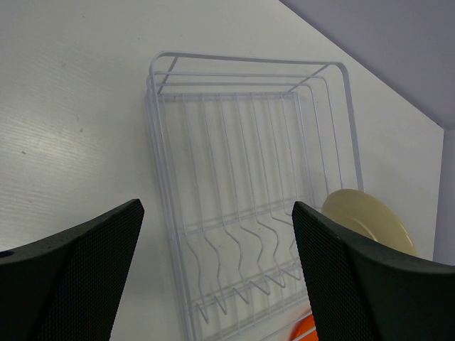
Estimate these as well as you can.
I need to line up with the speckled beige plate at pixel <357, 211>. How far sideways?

About 185 millimetres to the right, I think.

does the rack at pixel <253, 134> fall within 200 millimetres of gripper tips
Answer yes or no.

no

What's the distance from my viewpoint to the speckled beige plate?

I'd say 379 millimetres.

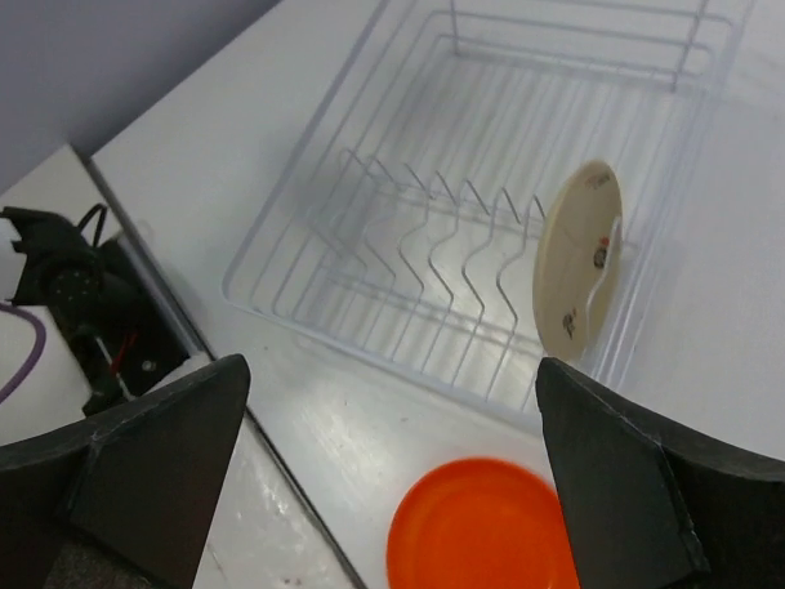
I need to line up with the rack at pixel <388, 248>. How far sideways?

About 17 millimetres to the left, I think.

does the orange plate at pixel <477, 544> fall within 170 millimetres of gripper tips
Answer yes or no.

no

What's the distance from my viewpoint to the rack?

I'd say 507 millimetres.

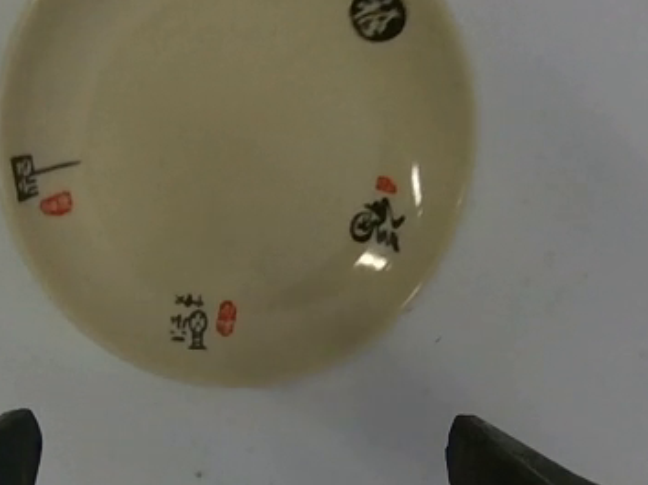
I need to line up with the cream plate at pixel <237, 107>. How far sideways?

About 5 millimetres to the left, I think.

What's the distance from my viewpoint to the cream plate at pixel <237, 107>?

I'd say 230 millimetres.

